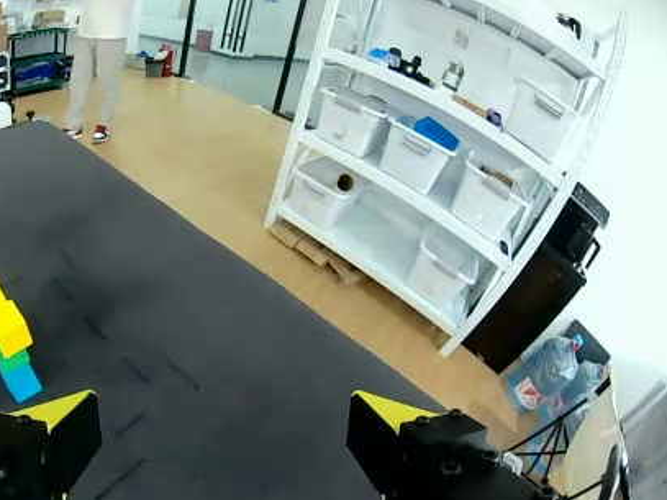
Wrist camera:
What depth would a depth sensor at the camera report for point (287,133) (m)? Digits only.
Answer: 2.89
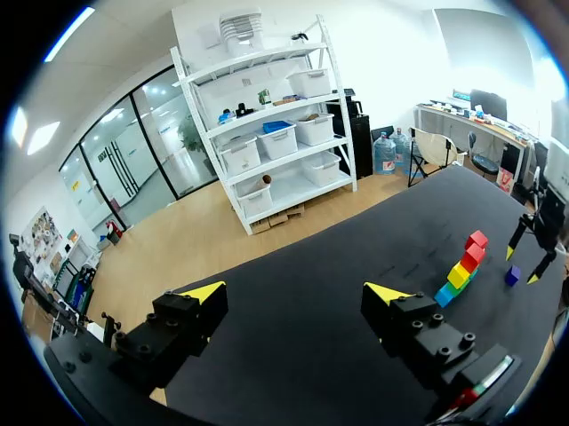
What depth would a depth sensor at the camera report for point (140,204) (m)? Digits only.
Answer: 2.47
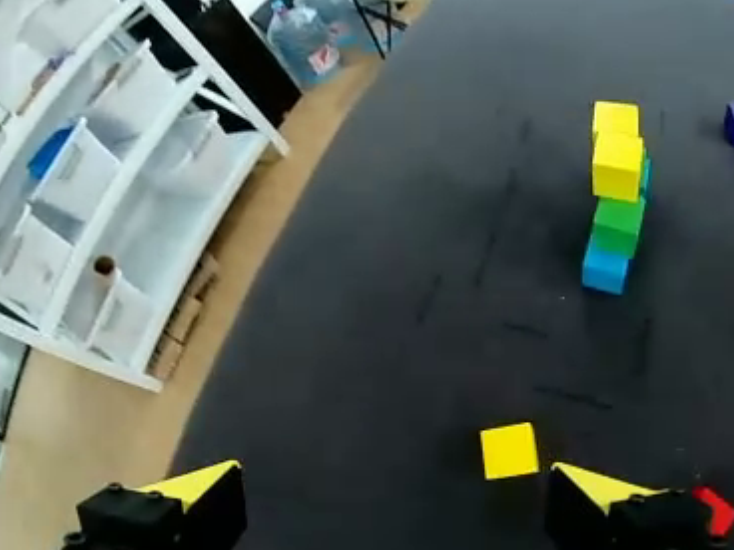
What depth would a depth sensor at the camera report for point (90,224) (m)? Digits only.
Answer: 1.11
